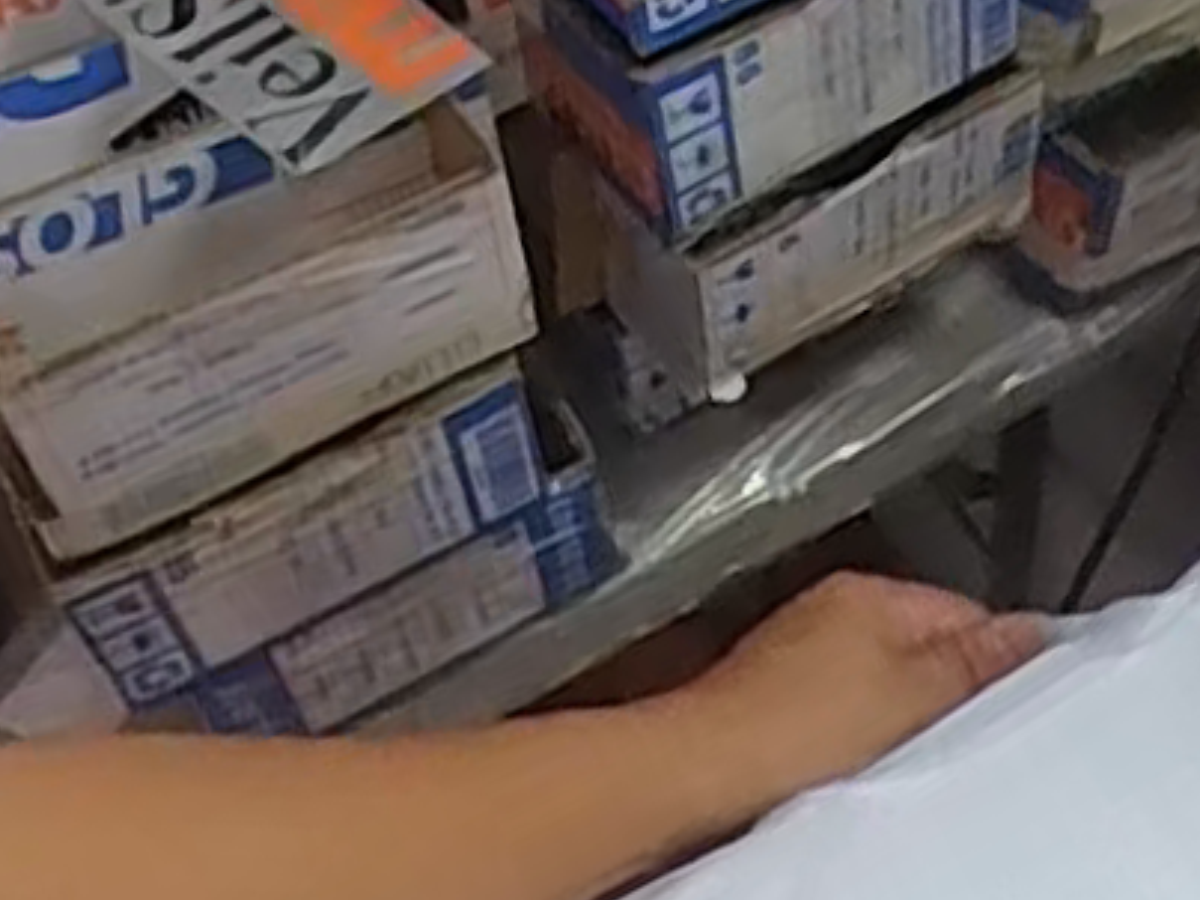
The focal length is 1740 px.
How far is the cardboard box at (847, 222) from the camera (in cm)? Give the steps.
Endpoints: (606, 301), (1033, 183)
Physical size ≈ 16.2 cm
Apparent size = √((1033 − 606)² + (301 − 183)²) = 443 px
Depth = focal length × physical size ÷ apparent size = 1740 × 16.2 ÷ 443 = 63.6 cm
